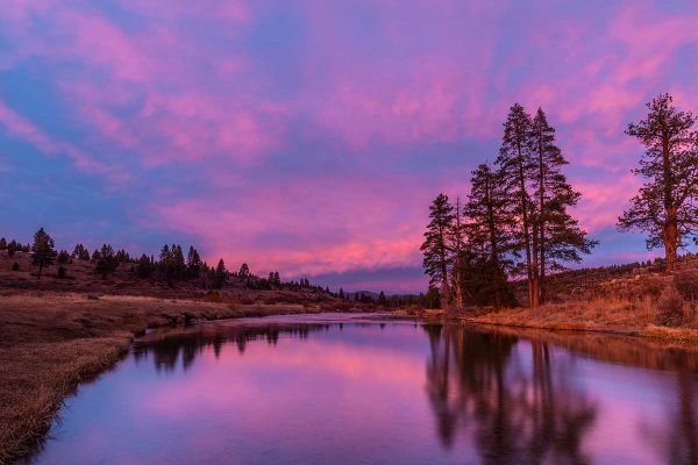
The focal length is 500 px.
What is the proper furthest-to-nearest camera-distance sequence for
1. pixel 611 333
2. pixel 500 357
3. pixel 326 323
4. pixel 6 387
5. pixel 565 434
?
pixel 326 323
pixel 611 333
pixel 500 357
pixel 6 387
pixel 565 434

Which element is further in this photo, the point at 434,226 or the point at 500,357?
the point at 434,226

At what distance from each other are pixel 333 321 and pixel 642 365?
44.9 m

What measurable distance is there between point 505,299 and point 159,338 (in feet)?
109

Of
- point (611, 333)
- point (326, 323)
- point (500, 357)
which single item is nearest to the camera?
point (500, 357)

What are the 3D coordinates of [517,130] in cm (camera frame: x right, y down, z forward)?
(1551, -939, 4591)

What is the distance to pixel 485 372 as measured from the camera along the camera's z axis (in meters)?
18.3

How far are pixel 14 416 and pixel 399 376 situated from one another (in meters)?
12.1

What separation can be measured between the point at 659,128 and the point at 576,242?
36.0ft

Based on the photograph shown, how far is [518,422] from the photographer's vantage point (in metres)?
11.0

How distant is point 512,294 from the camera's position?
5009 centimetres

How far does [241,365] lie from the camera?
20.9m

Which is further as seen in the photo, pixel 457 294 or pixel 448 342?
pixel 457 294

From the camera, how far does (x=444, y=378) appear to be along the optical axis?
17.5 m

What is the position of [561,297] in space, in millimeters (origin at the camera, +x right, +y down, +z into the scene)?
(19861, 6040, 46531)

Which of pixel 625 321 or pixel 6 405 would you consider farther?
pixel 625 321

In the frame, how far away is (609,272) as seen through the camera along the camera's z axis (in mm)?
71250

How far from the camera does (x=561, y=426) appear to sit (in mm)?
10680

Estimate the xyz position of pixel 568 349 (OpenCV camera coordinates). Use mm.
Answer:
(10629, 5667, 24109)

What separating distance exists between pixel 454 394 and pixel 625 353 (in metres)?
11.6

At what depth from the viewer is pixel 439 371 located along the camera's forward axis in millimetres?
19094

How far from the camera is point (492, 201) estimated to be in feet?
177

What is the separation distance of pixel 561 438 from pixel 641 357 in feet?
43.7
